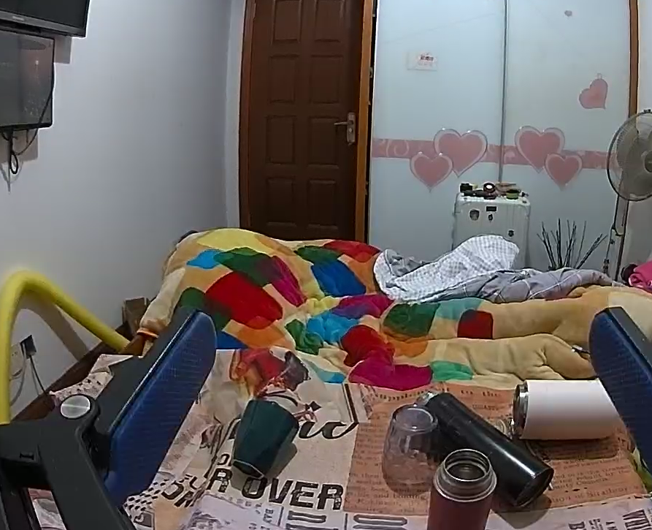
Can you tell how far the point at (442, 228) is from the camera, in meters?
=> 2.406 meters
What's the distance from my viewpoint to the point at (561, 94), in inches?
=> 81.2 inches
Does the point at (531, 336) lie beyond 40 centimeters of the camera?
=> yep
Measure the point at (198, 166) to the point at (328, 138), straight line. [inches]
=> 35.7 inches
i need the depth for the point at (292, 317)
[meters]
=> 1.081 meters
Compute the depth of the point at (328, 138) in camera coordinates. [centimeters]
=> 297.0 centimeters
